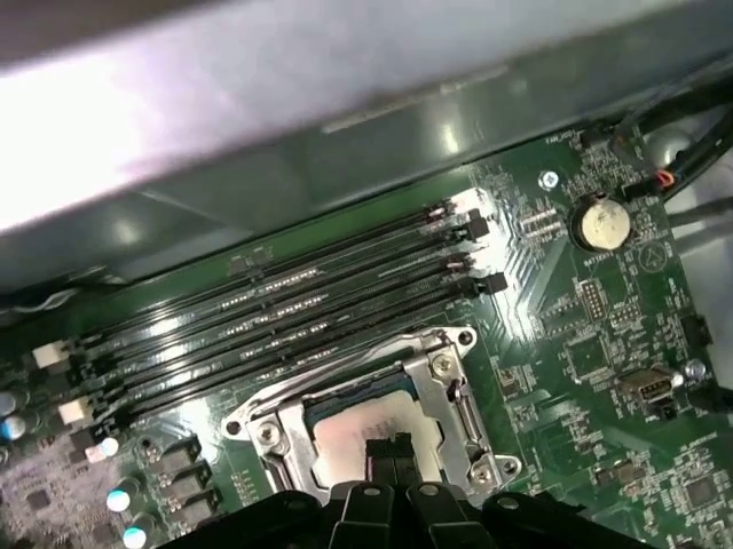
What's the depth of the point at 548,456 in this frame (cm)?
18 cm
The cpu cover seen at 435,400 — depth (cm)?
17 cm
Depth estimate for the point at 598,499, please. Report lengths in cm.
19 cm
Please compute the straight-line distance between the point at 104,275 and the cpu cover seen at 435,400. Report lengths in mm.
124 mm
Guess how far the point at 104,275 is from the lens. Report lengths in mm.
152 mm
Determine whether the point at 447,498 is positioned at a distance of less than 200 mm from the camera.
Yes
